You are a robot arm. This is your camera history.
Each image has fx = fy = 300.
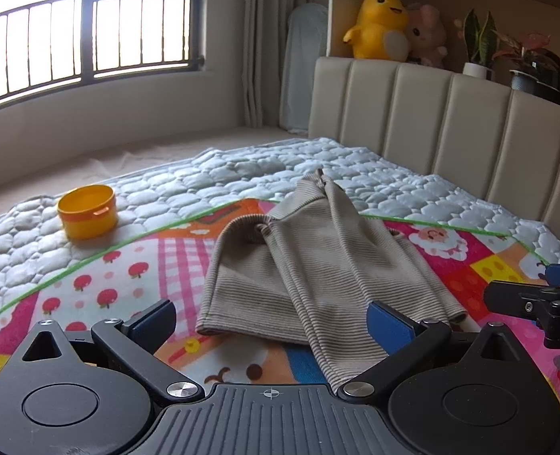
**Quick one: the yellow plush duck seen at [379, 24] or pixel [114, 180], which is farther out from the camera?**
yellow plush duck seen at [379, 24]

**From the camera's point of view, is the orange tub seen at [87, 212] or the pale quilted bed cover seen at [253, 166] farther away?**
pale quilted bed cover

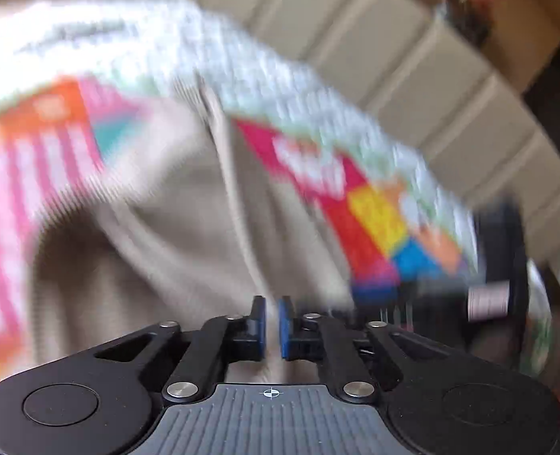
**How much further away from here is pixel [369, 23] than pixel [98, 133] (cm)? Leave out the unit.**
30.6

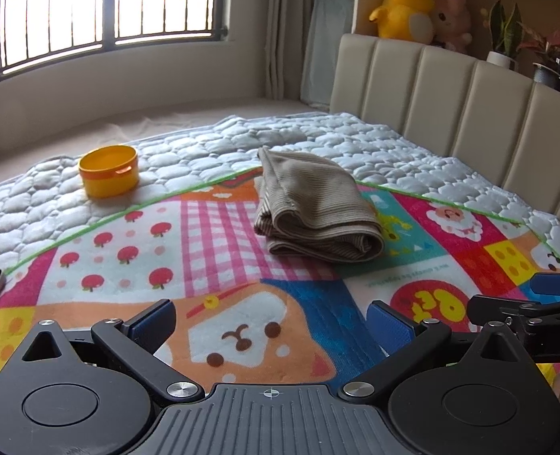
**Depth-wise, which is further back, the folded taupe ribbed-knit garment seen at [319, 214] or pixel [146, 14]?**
pixel [146, 14]

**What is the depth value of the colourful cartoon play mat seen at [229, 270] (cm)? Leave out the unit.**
33.5

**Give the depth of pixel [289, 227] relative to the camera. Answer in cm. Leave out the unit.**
35.9

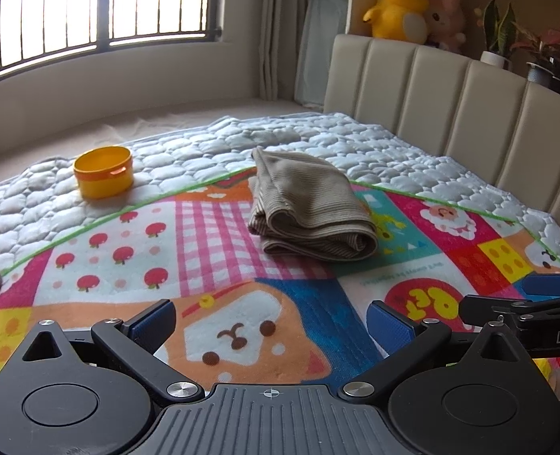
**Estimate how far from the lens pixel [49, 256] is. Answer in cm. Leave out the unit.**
32.9

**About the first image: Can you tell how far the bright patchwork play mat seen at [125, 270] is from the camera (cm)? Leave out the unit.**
37.4

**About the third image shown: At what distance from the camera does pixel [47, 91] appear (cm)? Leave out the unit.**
102.0

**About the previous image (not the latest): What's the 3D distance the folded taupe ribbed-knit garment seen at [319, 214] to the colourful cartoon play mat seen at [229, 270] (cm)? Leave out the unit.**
13.7

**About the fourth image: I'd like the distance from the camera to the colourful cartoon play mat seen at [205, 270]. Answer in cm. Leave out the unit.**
33.8

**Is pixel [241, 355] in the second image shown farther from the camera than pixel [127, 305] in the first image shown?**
No.

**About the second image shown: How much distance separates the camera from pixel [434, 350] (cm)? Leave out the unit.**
7.7

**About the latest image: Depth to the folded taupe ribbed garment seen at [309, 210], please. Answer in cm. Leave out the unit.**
39.3

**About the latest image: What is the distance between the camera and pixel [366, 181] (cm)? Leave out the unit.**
60.5

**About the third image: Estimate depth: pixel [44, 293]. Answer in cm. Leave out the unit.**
27.5

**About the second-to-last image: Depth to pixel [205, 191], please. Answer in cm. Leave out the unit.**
49.7

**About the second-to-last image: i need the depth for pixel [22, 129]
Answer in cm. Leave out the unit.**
101.3

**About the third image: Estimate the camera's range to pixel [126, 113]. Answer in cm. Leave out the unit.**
135.1

